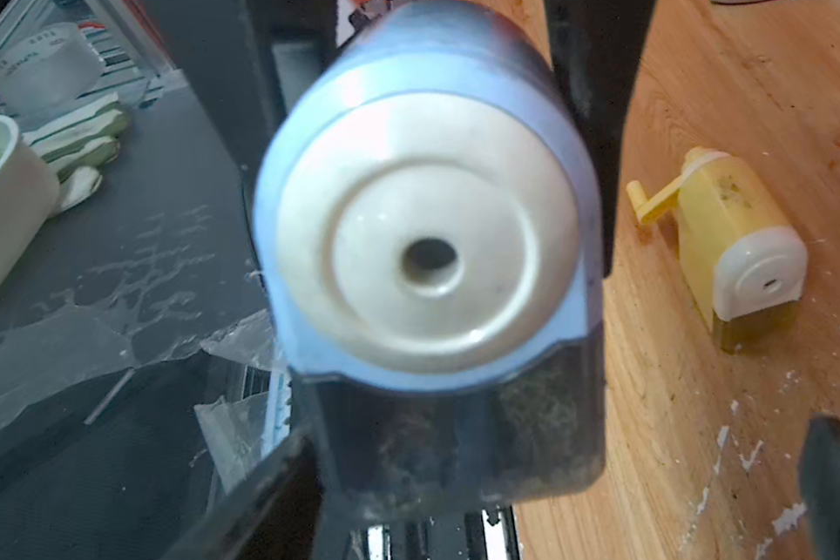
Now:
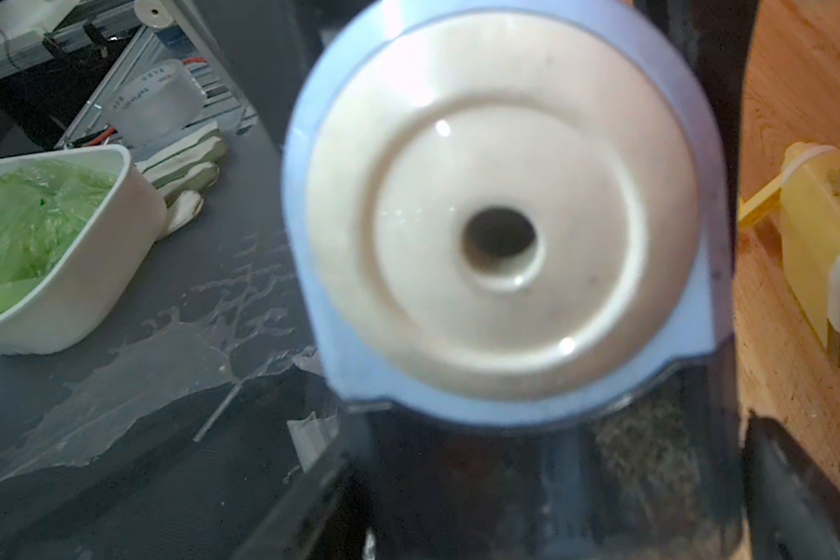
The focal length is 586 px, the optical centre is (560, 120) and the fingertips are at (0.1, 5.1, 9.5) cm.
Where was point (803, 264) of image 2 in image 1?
[695, 257]
